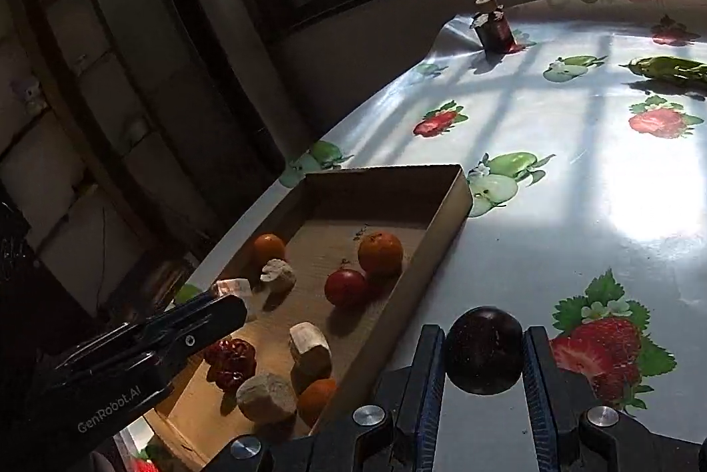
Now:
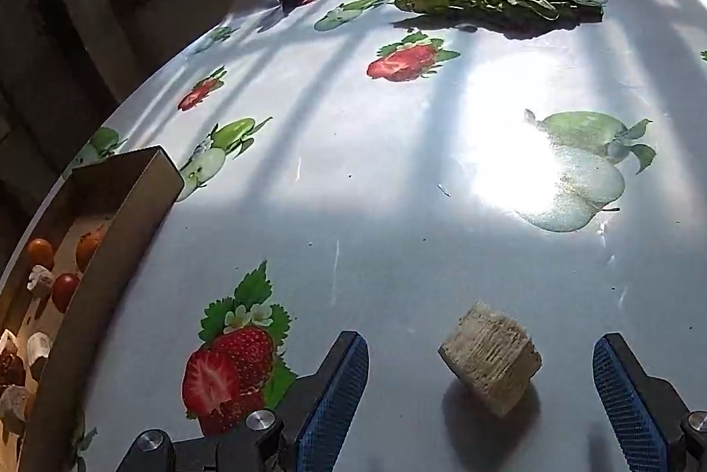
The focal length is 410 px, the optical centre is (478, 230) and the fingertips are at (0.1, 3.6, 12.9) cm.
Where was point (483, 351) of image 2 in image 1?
out of view
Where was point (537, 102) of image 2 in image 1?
out of view
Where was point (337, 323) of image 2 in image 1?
[692, 311]
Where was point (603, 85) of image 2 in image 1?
out of view
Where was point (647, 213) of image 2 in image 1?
out of view
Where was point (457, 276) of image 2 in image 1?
out of view
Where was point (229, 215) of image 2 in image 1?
[551, 232]
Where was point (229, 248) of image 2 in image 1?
[565, 258]
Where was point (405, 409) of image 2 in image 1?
out of view
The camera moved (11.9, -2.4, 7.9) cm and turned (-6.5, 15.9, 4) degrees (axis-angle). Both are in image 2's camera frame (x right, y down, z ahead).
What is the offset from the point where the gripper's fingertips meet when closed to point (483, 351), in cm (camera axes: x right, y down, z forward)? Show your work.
In image 1: out of view, so can't triangulate
Depth ≈ 11.8 cm
Right of the camera = (x − centre x) × depth ÷ focal length = (483 − 478) × 11.8 ÷ 410 = 0.1 cm
Down from the camera = (y − centre y) × depth ÷ focal length = (351 − 230) × 11.8 ÷ 410 = 3.5 cm
Offset = (right, down, depth) − fingertips = (0.1, 3.5, 11.8) − (0.1, 3.6, 12.9) = (0.0, -0.1, -1.1) cm
Is that point where the fingertips would close? yes
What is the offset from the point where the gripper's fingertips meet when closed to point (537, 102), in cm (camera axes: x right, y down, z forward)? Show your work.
In image 1: out of view, so can't triangulate
Depth ≈ 23.6 cm
Right of the camera ≈ 3.5 cm
Down from the camera ≈ -7.7 cm
Offset = (right, down, depth) − fingertips = (3.5, -7.7, 23.6) − (0.1, 3.6, 12.9) = (3.4, -11.3, 10.7) cm
Is that point where the fingertips would close? no
